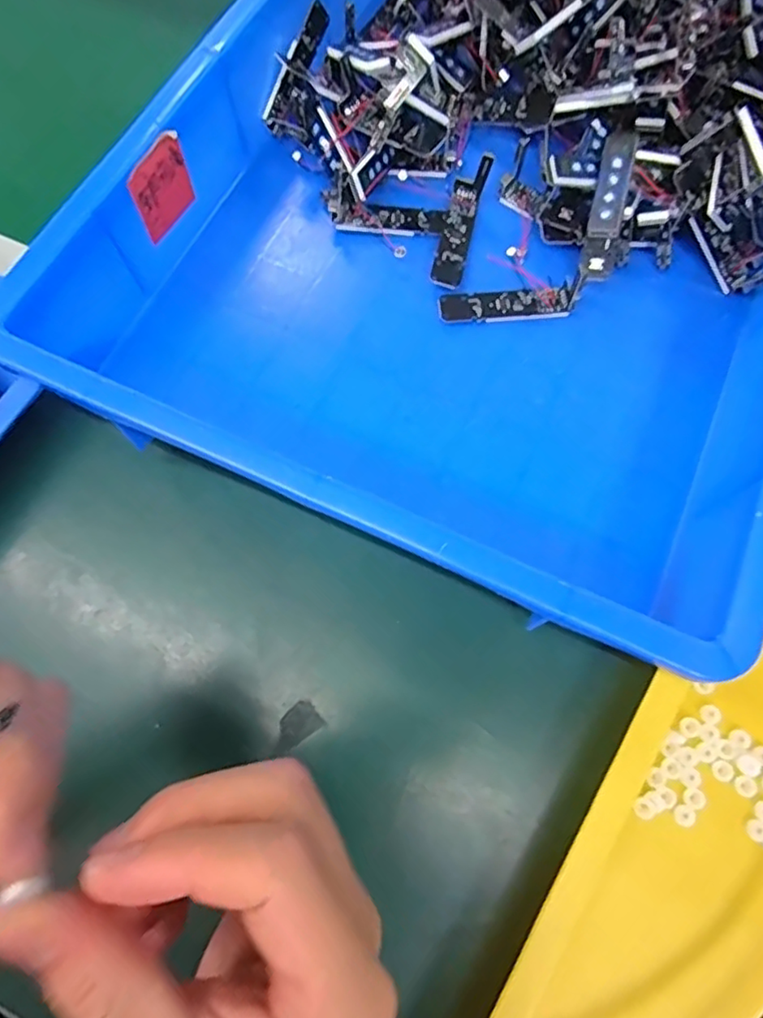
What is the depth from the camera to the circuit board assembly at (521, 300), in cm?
34.6
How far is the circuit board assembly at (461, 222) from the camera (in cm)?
35.1
